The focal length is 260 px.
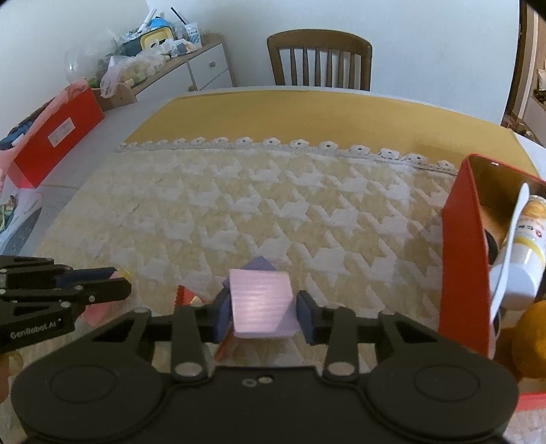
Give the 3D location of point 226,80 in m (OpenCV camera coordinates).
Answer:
(-0.204, -0.636, 1.026)

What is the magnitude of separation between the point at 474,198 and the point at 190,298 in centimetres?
20.7

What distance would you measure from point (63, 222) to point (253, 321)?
1.106 feet

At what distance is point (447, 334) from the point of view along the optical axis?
12.5cm

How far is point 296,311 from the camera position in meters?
0.13

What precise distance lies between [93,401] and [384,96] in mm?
467

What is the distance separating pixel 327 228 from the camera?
213 mm

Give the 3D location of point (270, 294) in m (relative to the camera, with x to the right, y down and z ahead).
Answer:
(-0.001, 0.039, 0.137)

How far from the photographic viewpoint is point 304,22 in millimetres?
802

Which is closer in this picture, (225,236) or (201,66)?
(225,236)

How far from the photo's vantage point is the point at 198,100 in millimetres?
451

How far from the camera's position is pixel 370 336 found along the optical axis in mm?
84

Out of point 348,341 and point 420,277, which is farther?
point 420,277

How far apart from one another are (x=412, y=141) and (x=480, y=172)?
0.404 ft

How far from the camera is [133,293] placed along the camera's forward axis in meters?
0.20

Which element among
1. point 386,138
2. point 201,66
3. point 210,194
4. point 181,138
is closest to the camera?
point 210,194

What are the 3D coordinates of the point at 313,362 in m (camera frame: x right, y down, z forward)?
(0.026, 0.088, 0.145)

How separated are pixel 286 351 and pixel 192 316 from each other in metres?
0.09

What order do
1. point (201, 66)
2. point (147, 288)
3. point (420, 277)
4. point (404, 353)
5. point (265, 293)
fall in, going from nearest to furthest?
point (404, 353) → point (265, 293) → point (420, 277) → point (147, 288) → point (201, 66)

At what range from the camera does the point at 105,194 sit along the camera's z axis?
0.30 metres

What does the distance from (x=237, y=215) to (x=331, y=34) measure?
878 millimetres

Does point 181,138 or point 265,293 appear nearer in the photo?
point 265,293

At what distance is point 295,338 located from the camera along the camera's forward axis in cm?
15.8
